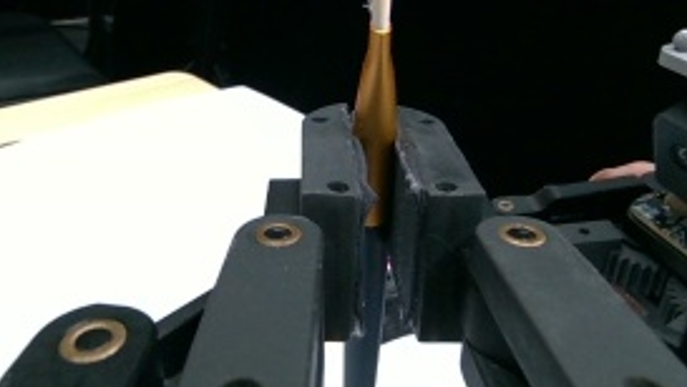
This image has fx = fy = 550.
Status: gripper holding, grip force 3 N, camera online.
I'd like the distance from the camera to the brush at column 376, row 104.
Its depth is about 9.9 cm.
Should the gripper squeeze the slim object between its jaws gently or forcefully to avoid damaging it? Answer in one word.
Gently
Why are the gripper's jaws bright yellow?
The gripper's jaws are actually black or dark grey, not bright yellow.
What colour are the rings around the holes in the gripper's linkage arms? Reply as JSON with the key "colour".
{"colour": "brass"}
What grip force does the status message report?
3 N
